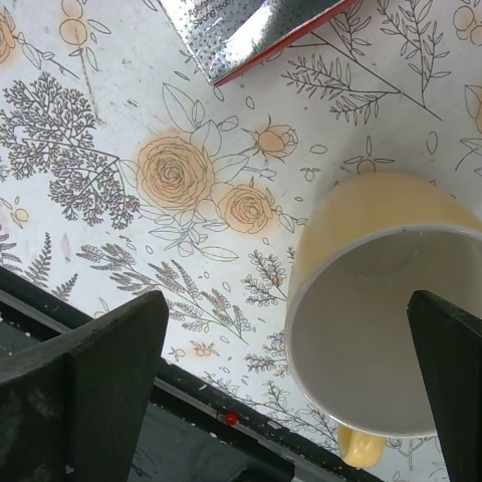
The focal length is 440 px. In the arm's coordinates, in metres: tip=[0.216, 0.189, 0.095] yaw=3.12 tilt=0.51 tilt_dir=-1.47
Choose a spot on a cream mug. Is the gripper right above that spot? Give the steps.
Cream mug: pixel (431, 258)
Going straight down, the gripper lands at: (286, 299)
Gap right in the image ~ 0.065 m
Gap up in the image ~ -0.011 m (measured parallel to the ground, though from here the point appears above the landing spot)
Image right, in the arm's axes = (cos(yaw), sin(yaw)) = (cos(3.12), sin(3.12)) = (-1.000, 0.022)
Image up, in the arm's axes = (-sin(yaw), cos(yaw)) = (-0.022, -1.000)
Move = gap right * image right + gap up * image up = 0.065 * (-1.000, 0.022) + (-0.011) * (-0.022, -1.000) = (-0.065, 0.012) m
Target = tip + move = (0.216, 0.189) + (-0.065, 0.012) = (0.151, 0.201) m
Distance to move = sqrt((-0.065)**2 + 0.012**2) = 0.066 m
Lined up (within 0.02 m)? 0.066 >= 0.02, so no
